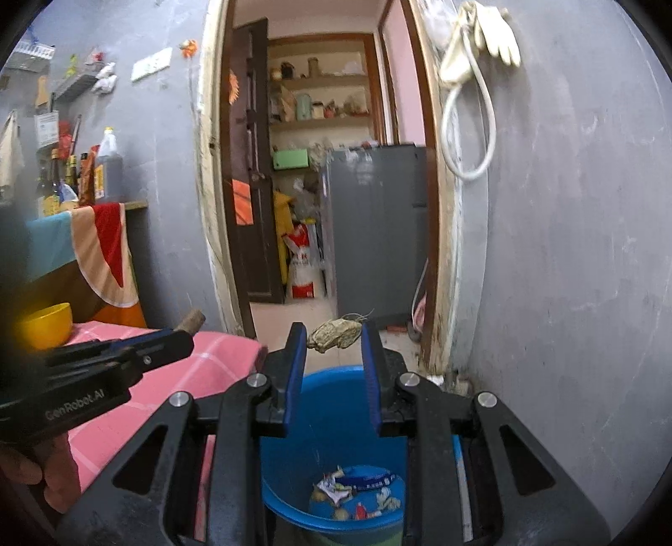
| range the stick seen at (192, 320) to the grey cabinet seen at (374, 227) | 967 mm. |
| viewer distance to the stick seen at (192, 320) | 158 mm. |
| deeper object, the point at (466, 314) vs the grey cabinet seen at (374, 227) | The grey cabinet seen at (374, 227). |
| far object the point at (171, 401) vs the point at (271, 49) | The point at (271, 49). |
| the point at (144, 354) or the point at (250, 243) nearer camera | The point at (144, 354). |
